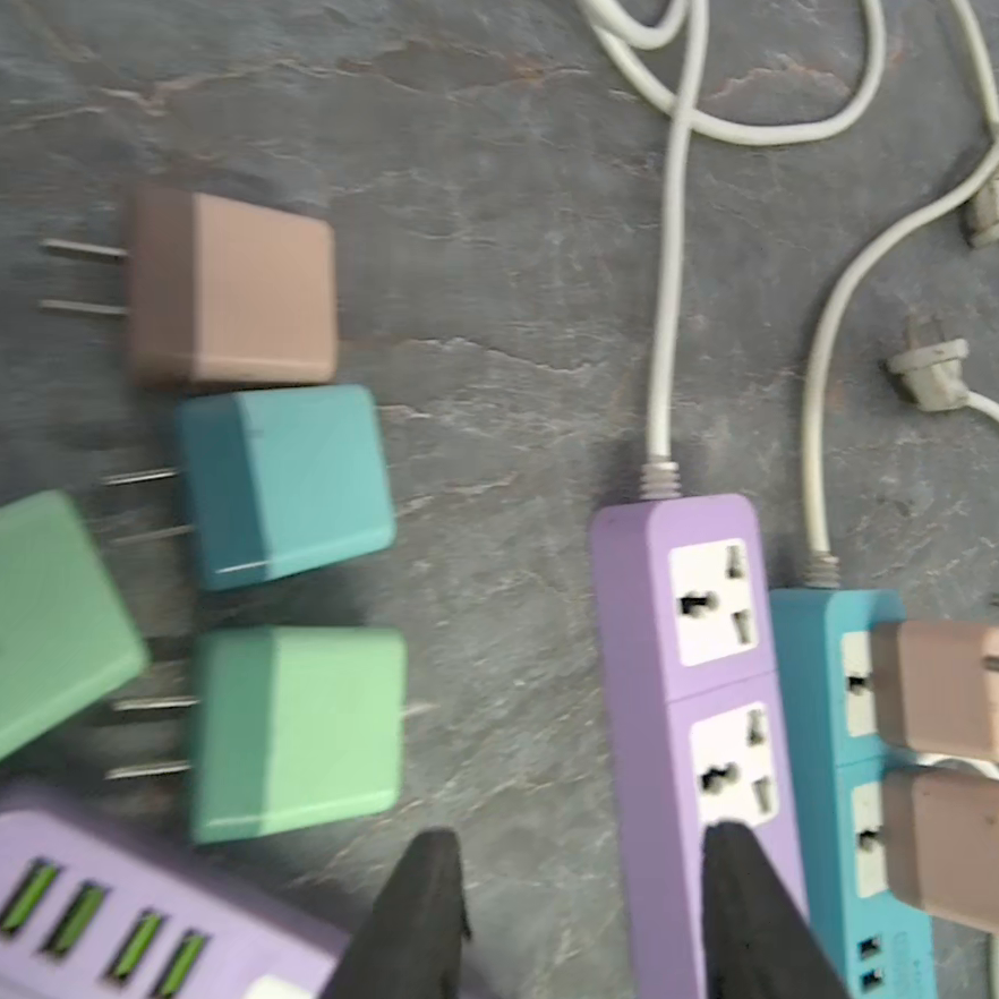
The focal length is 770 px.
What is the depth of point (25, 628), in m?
0.148
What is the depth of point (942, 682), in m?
0.258
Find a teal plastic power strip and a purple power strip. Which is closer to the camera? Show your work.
Teal plastic power strip: at (874, 935), depth ≈ 26.3 cm
Purple power strip: at (679, 561), depth ≈ 23.7 cm
Compare the depths: 23.7 < 26.3
Closer: purple power strip
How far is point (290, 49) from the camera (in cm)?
22.3
